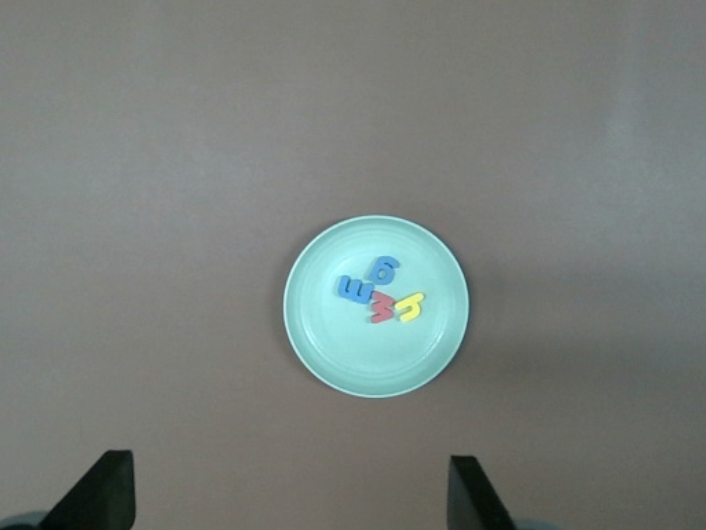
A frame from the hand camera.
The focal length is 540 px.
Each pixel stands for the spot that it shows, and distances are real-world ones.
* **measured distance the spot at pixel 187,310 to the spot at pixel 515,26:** 475 mm
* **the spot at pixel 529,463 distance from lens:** 620 mm
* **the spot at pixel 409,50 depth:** 584 mm
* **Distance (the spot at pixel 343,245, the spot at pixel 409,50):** 222 mm
